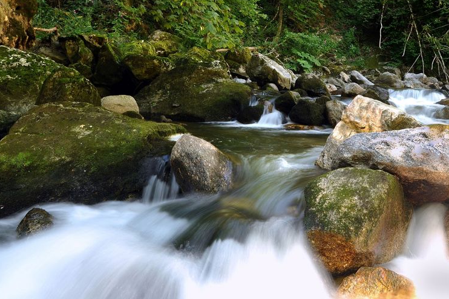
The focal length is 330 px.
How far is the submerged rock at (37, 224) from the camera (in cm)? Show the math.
Endpoints: (16, 231), (53, 217)
Physical size ~ 37.1 cm
Apparent size = sqrt((53 - 16)**2 + (231 - 217)**2) = 40 px
Distance from the camera = focal length * physical size / apparent size = 330 * 37.1 / 40 = 306.1 cm
